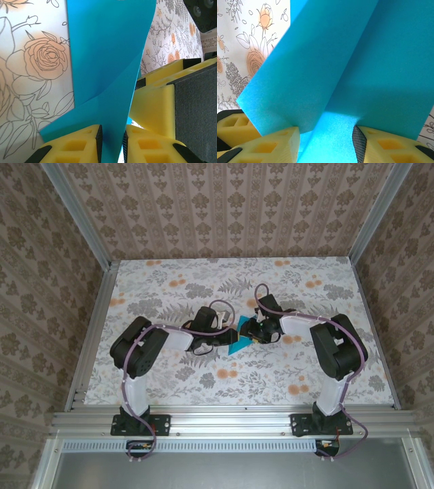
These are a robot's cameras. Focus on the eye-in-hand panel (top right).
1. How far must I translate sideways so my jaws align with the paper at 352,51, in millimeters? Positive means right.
12
